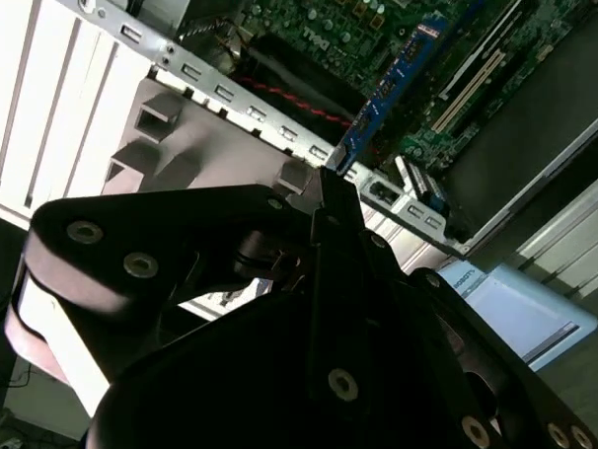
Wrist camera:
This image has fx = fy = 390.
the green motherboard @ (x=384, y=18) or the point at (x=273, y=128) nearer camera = the point at (x=273, y=128)
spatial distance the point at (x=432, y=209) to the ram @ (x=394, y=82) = 11.2 centimetres
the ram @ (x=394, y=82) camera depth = 17.4 centimetres
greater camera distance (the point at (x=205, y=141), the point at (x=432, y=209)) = the point at (x=205, y=141)
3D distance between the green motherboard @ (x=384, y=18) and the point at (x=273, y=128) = 18.1 centimetres
